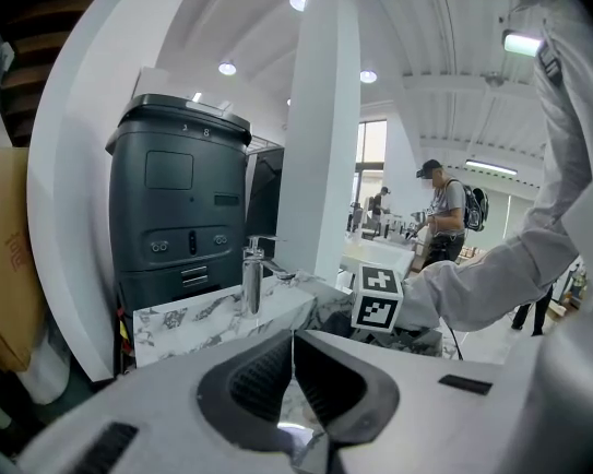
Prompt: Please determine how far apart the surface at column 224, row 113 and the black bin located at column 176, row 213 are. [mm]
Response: 381 mm

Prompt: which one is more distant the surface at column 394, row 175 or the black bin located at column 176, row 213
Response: the surface at column 394, row 175

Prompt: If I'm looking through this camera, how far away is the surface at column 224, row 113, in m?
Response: 0.470 m

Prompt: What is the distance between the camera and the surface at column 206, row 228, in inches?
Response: 22.5 in

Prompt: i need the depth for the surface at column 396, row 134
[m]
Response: 4.117 m

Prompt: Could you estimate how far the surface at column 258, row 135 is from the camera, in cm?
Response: 526.3 cm

